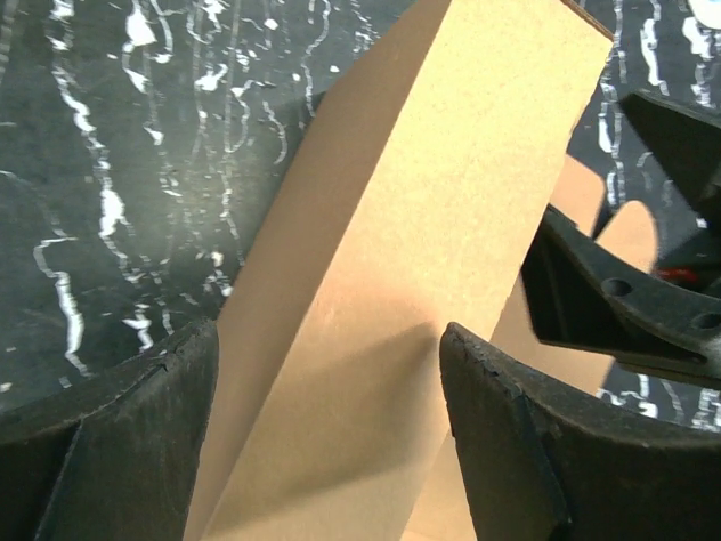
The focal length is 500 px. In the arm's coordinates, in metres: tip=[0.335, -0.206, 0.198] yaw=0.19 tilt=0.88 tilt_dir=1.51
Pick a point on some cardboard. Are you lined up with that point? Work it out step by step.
Cardboard: pixel (396, 233)
Going straight down, the gripper lands at: (327, 330)
Offset right in the picture ≈ 0.019 m
Offset up in the picture ≈ 0.029 m
Picture right, in the arm's axes = (cos(yaw), sin(yaw)) = (cos(0.19), sin(0.19)) = (0.982, 0.189)
Picture up, in the arm's axes = (-sin(yaw), cos(yaw)) = (-0.189, 0.982)
Move = offset right × picture right + offset up × picture up = 0.019 × (0.982, 0.189) + 0.029 × (-0.189, 0.982) = (0.013, 0.032) m
New position = tip + move = (0.335, -0.206) + (0.013, 0.032) = (0.348, -0.174) m
Length of the move = √(0.013² + 0.032²) = 0.035 m
Lined up (within 0.02 m)? 0.035 ≥ 0.02, so no
